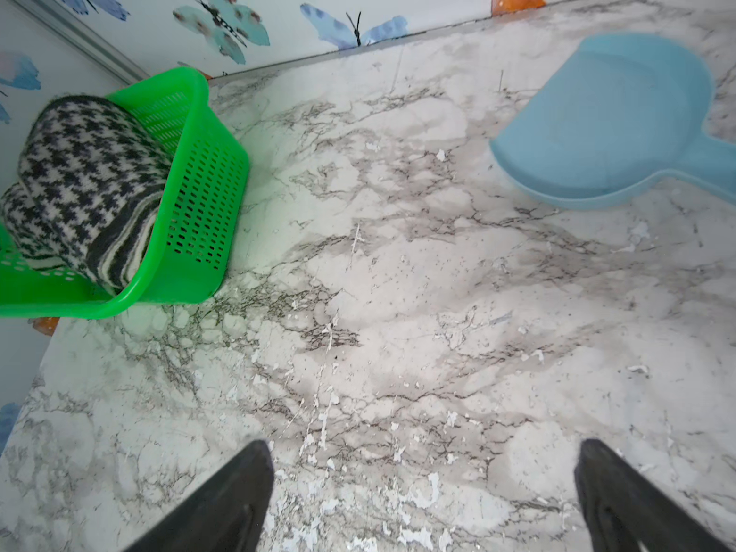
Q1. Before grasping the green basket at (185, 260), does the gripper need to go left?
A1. Yes

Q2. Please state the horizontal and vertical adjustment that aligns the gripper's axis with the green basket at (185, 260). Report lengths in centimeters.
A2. 23.3 centimeters left, 3.6 centimeters down

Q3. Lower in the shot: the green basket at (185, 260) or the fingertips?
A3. The fingertips

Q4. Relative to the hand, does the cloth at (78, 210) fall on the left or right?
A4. Left

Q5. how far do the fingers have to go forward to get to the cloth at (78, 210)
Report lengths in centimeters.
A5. 25.1 centimeters

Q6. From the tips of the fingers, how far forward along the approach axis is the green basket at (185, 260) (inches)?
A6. 8.9 inches

